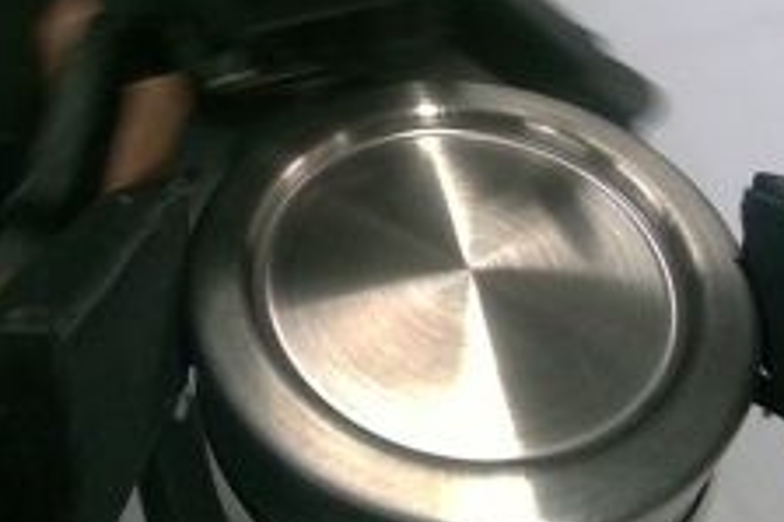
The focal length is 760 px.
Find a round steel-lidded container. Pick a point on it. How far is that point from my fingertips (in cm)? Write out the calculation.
Where the fingertips would meet: at (457, 236), depth ≈ 11.2 cm
Round steel-lidded container: at (477, 355), depth ≈ 7.9 cm
Forward = object depth - fingertip depth = 7.9 - 11.2 = -3.3 cm
Right of the fingertips ≈ 0.0 cm
Down from the fingertips ≈ 1.0 cm
Distance = √(forward² + right² + down²) = √((-3.3)² + 0.0² + 1.0²) = 3.4 cm
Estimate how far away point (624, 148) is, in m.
0.096
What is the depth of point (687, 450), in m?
0.074
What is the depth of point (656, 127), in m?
0.368
